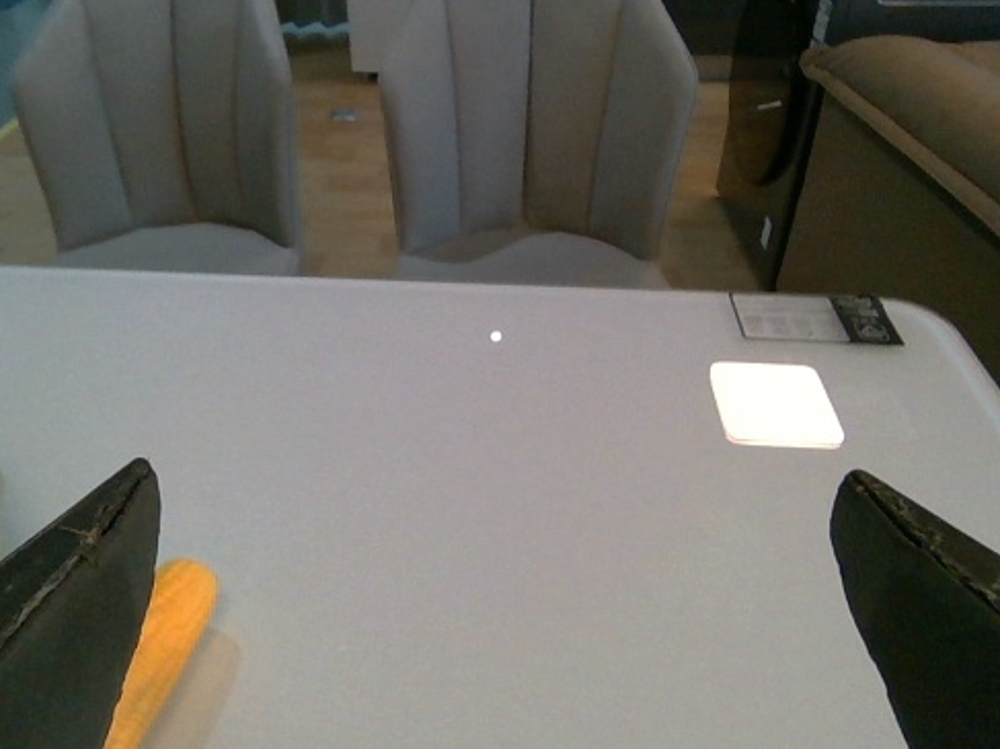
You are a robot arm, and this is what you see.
measured fingertip distance to the corn at pixel (150, 663): 382 mm.
